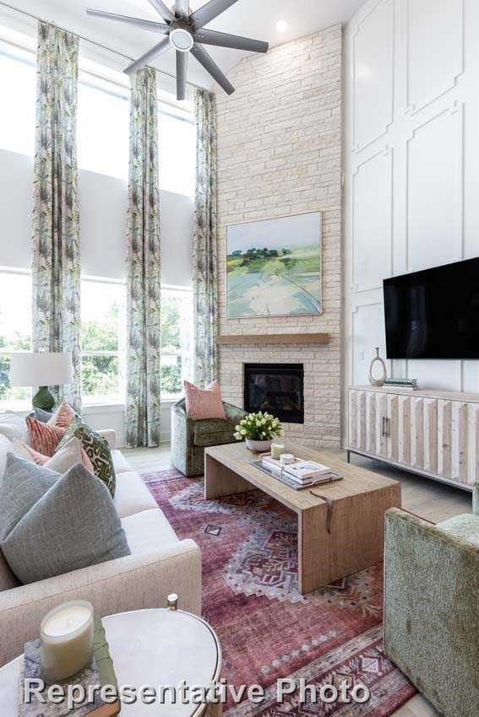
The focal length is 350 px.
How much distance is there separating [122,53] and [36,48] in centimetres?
102

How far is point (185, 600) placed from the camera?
1.09 meters

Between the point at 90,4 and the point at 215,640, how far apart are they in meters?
5.86

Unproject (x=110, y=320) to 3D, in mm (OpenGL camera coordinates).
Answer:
(-1678, 488, -4566)

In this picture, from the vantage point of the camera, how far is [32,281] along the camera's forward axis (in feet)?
12.5

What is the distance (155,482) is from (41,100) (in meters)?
4.23

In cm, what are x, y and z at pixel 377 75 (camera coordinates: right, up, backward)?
(153, 315, -391)

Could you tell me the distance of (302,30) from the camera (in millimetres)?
4453

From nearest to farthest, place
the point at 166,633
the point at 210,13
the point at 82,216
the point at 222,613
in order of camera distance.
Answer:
the point at 166,633 → the point at 222,613 → the point at 210,13 → the point at 82,216

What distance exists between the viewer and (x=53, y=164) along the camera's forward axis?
3.89 m

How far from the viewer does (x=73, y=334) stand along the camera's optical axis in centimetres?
401

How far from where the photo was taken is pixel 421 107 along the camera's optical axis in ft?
11.1

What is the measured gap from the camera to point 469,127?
2.98 m

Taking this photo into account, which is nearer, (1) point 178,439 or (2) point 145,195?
(1) point 178,439

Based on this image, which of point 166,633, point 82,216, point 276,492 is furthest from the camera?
point 82,216

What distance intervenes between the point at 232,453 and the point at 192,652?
5.92 ft

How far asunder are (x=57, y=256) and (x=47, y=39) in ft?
7.84

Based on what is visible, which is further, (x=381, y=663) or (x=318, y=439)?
(x=318, y=439)

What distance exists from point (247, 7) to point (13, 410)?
5357 millimetres

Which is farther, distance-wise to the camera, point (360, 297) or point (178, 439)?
point (360, 297)

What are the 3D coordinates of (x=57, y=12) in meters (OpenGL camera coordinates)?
(-2.02, 3.86, -3.91)

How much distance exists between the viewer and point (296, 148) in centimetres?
464

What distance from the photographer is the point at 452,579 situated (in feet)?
3.34
